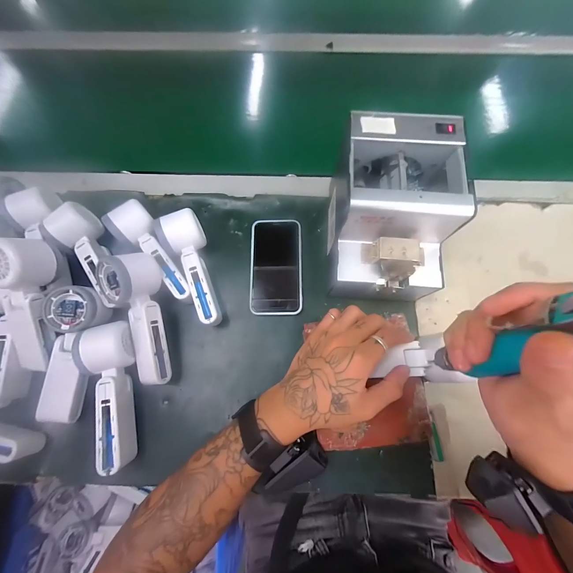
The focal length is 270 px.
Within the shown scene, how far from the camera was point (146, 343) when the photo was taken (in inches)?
12.85

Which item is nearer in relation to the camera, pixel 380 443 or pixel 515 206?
pixel 380 443

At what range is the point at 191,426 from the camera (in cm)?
34.4

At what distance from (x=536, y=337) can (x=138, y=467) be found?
0.407m

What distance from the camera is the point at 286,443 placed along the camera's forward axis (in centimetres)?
26.4

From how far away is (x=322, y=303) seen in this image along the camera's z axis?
0.389 metres

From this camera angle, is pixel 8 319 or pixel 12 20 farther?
pixel 12 20

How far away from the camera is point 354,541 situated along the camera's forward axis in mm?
375

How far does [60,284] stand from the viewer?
0.359 m

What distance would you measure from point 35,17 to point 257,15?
147.7cm

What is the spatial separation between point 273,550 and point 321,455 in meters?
0.229

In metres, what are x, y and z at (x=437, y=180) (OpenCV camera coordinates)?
(0.182, -0.128, 0.318)

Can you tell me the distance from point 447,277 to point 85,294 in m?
0.492

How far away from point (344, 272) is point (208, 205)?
0.819ft

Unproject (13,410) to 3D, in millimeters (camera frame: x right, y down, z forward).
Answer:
(-351, 160, 341)

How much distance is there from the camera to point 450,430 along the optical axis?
331 millimetres

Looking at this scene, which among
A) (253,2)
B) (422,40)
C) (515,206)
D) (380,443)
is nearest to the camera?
(380,443)

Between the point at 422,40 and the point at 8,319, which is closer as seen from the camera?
the point at 8,319

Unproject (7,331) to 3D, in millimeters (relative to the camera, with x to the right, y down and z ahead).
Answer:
(-343, 55, 327)

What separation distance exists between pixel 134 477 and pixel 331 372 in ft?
0.896

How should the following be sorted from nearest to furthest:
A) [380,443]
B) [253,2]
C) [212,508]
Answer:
1. [212,508]
2. [380,443]
3. [253,2]

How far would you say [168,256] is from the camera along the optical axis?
0.360 m

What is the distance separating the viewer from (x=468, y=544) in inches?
29.60
